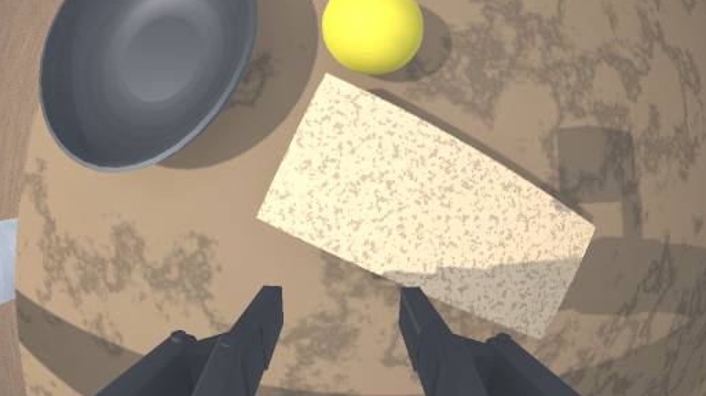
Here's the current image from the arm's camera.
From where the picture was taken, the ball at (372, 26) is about 145 mm away.
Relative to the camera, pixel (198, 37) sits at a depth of 186 mm.
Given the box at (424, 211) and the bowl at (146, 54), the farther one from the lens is the bowl.
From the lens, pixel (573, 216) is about 164 mm away.
